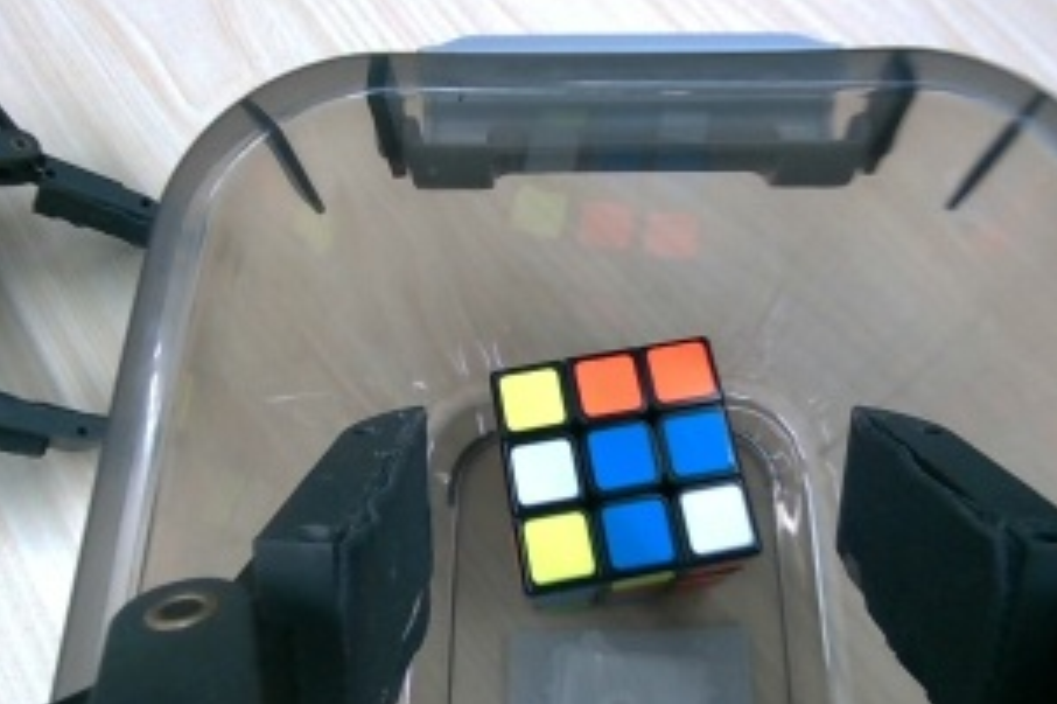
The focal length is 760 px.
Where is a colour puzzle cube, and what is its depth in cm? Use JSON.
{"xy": [635, 523], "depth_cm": 17.6}
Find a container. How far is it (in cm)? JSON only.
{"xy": [449, 215], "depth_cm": 17.0}
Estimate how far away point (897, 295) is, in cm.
17.5
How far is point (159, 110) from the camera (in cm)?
29.0
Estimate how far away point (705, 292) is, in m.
0.204
